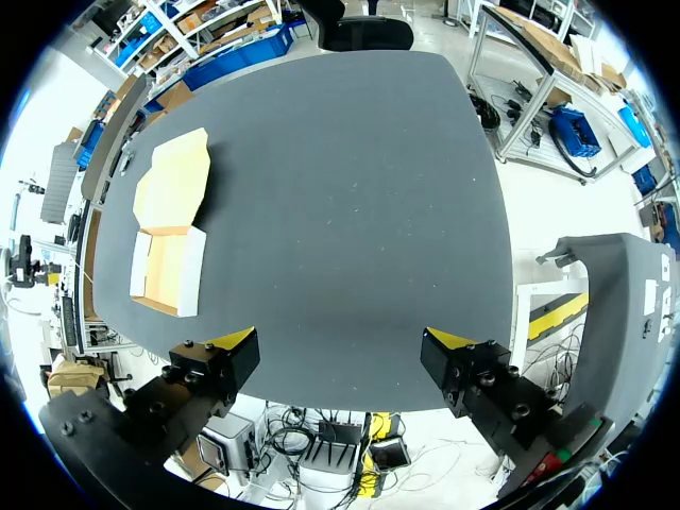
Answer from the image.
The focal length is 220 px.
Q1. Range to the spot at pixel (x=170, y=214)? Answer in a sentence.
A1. Relative to the camera, the spot at pixel (x=170, y=214) sits at a depth of 303 millimeters.

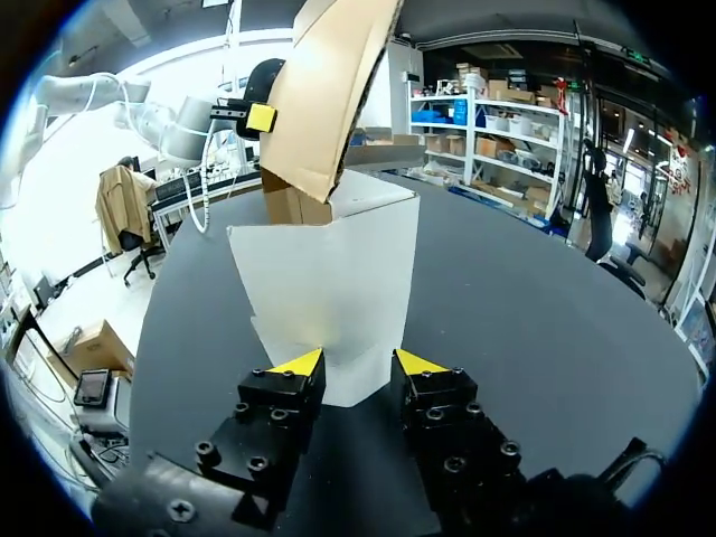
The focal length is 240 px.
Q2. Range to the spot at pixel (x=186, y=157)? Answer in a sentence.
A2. Relative to the camera, the spot at pixel (x=186, y=157) sits at a depth of 316 millimeters.

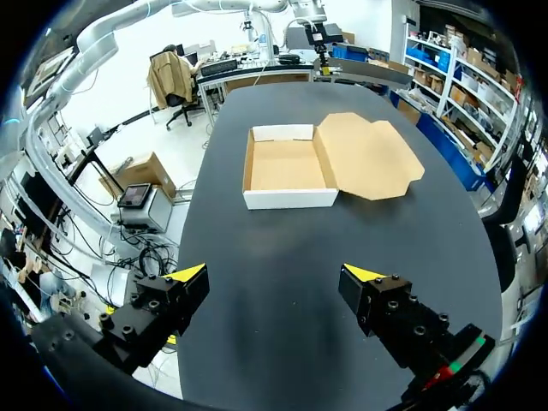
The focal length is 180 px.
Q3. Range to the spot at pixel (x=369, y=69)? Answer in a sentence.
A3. Relative to the camera, the spot at pixel (x=369, y=69) sits at a depth of 1392 millimeters.

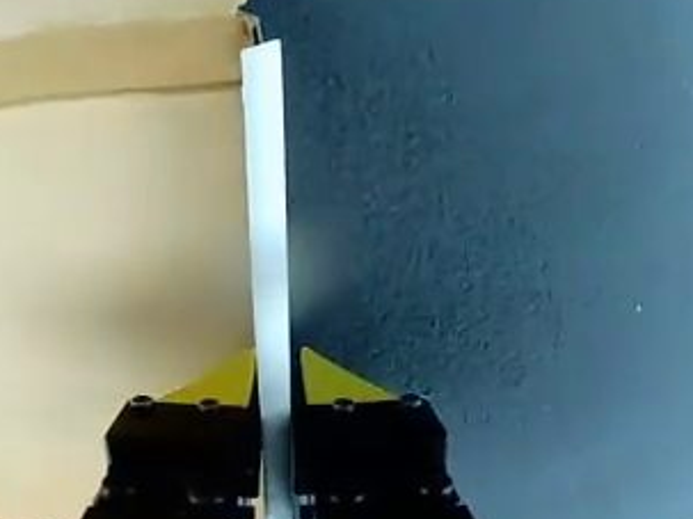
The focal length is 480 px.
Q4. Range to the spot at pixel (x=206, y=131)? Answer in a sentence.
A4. Relative to the camera, the spot at pixel (x=206, y=131) sits at a depth of 96 millimeters.

